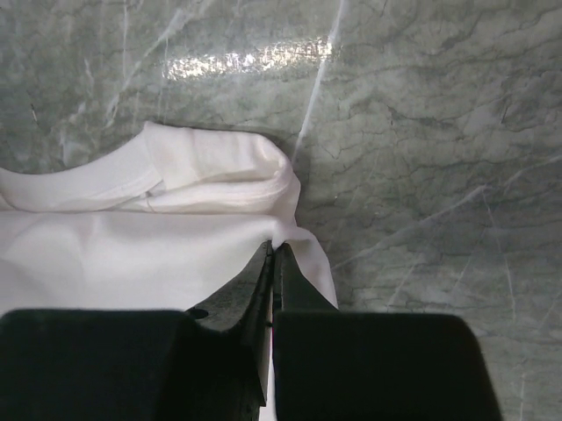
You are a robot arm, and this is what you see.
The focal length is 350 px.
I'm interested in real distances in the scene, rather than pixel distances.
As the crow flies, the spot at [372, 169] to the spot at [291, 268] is 3 in.
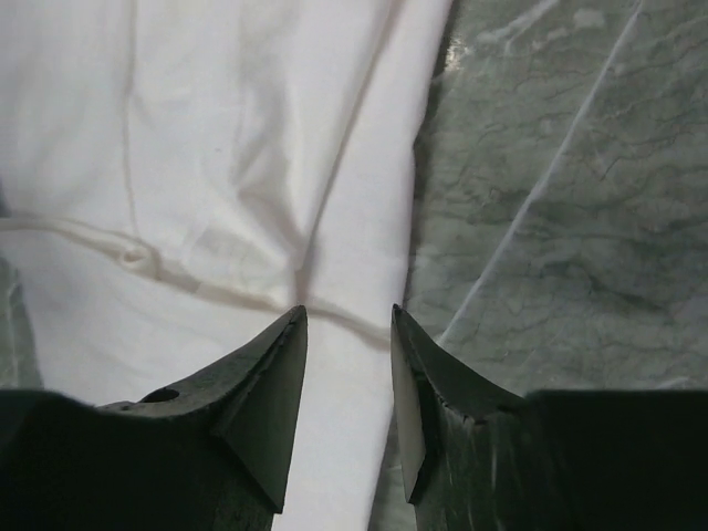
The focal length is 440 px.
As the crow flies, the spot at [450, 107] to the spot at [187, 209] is 5 in.
